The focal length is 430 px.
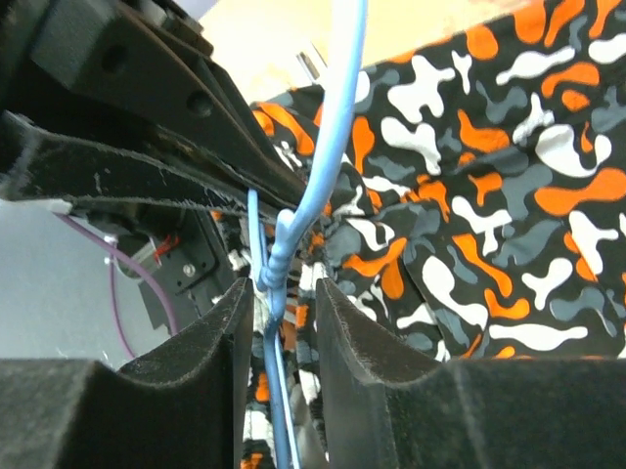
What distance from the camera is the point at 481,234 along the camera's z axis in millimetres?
351

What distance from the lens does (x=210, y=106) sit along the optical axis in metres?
0.13

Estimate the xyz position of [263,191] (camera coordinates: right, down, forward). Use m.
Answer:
(-0.019, -0.017, 0.164)

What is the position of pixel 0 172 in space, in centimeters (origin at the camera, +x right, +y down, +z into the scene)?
(-7.9, -1.6, 10.2)

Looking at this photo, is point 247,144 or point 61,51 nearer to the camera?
point 61,51

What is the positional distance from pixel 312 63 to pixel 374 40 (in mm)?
73

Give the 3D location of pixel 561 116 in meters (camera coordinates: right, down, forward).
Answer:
(0.187, -0.089, 0.331)

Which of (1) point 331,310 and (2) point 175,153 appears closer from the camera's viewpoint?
(1) point 331,310

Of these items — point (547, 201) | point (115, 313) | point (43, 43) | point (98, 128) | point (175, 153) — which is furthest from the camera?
point (115, 313)

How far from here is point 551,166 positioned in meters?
0.34

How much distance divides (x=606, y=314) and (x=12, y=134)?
353mm

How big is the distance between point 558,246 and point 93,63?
33.4cm

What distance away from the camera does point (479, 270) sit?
0.34m

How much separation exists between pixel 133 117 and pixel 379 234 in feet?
0.85

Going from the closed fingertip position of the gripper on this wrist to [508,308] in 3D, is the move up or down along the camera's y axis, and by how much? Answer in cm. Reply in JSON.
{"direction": "down", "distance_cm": 3.9}

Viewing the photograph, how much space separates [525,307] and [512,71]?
0.579ft

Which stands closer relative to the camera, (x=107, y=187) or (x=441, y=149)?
(x=107, y=187)

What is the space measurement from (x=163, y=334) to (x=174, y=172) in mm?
400

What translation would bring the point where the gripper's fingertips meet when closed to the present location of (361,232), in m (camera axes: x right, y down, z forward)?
(0.050, -0.020, 0.211)

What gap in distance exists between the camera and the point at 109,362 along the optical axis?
51.7 centimetres

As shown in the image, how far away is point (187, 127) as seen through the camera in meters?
0.13

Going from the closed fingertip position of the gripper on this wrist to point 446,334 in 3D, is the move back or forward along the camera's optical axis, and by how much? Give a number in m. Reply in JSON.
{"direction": "forward", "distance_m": 0.188}

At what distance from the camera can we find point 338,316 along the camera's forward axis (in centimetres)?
10.3

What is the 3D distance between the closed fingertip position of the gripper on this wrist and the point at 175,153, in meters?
0.06

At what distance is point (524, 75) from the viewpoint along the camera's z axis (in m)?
0.32

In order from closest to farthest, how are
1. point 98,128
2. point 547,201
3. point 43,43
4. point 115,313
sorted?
point 43,43 < point 98,128 < point 547,201 < point 115,313

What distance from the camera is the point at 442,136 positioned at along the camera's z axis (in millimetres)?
343
